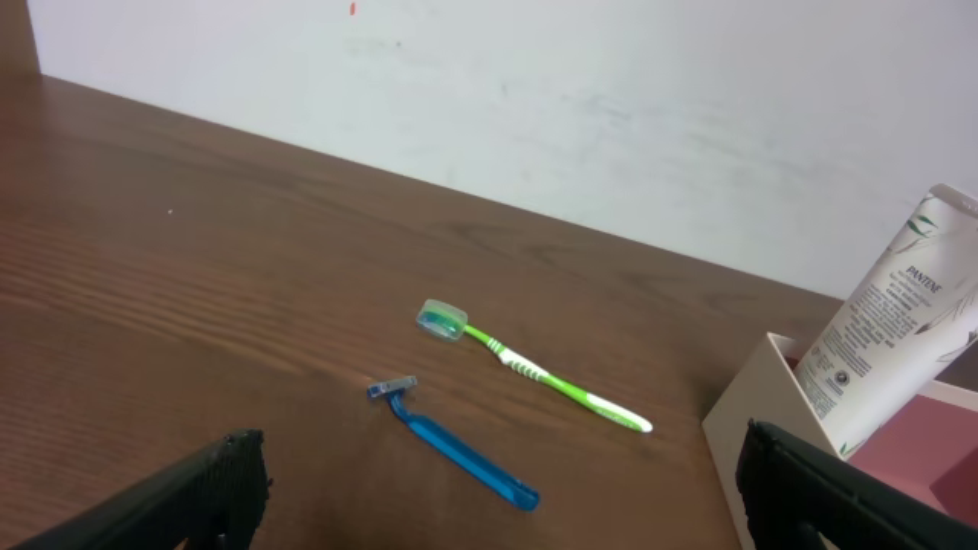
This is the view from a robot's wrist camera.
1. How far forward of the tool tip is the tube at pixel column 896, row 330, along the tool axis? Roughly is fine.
13 centimeters ahead.
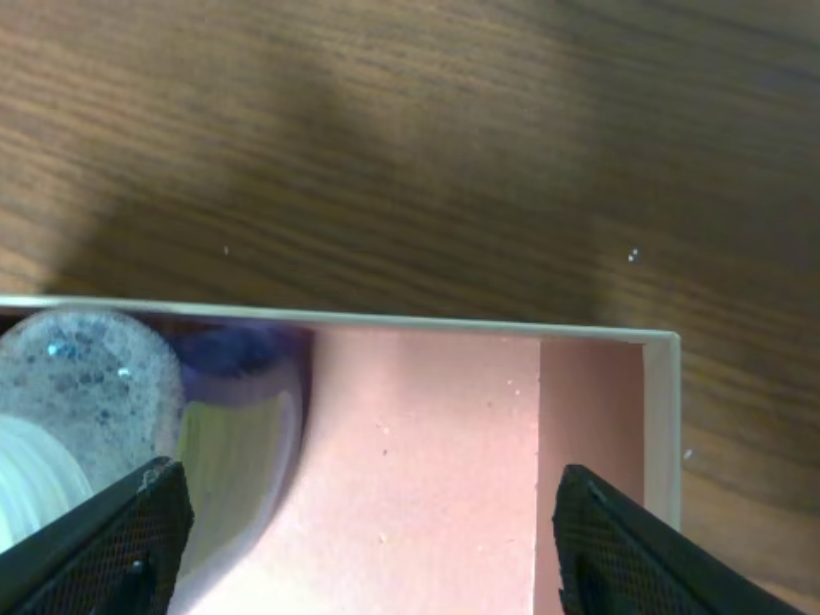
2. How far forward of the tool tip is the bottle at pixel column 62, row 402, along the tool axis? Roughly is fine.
2 centimeters ahead.
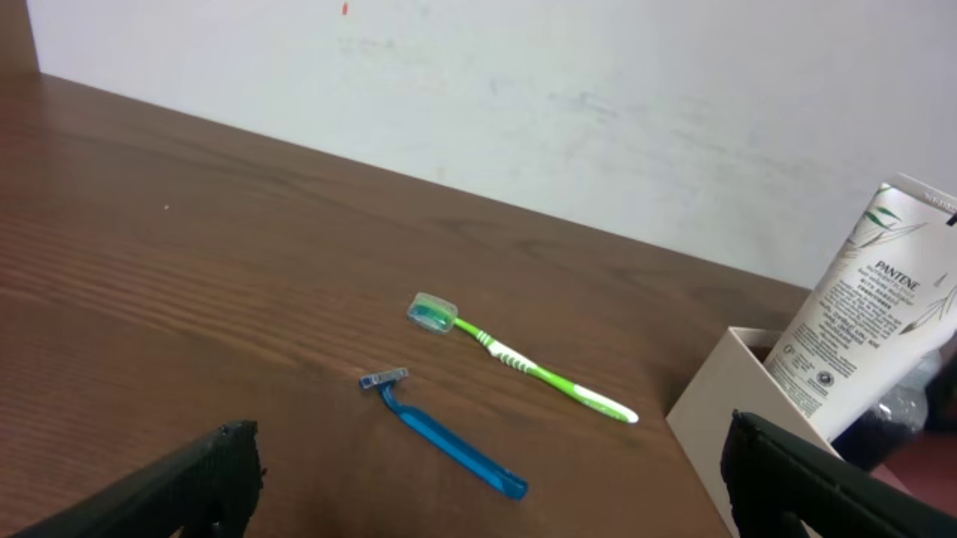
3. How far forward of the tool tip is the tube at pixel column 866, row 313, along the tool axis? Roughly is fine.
14 centimeters ahead.
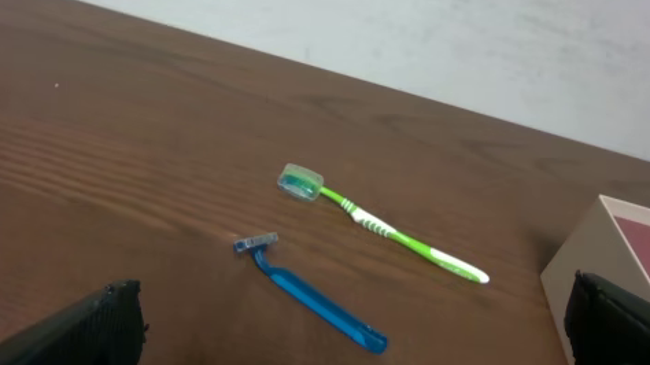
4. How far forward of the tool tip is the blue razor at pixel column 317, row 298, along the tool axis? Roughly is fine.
14 centimeters ahead.
